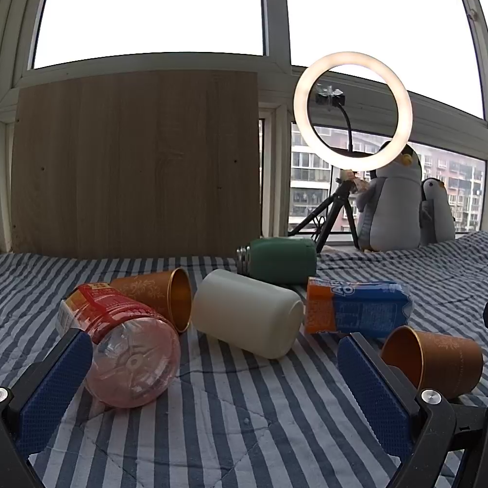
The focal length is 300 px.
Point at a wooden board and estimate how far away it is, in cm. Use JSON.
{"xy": [140, 164], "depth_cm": 57.2}
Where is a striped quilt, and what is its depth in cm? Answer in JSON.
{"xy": [256, 449], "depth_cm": 17.0}
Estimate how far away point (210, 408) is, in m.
0.213
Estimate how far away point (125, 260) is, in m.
0.542
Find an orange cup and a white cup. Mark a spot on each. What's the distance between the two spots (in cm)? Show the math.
Orange cup: at (445, 364), depth ~ 16.5 cm
White cup: at (256, 315), depth ~ 26.5 cm
Difference across the image ~ 14.2 cm
Depth difference = 26.5 - 16.5 = 10.0 cm
Total distance = sqrt(difference across the image**2 + depth difference**2) = sqrt(14.2**2 + 10.0**2) = 17.4 cm
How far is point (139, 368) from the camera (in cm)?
20.6
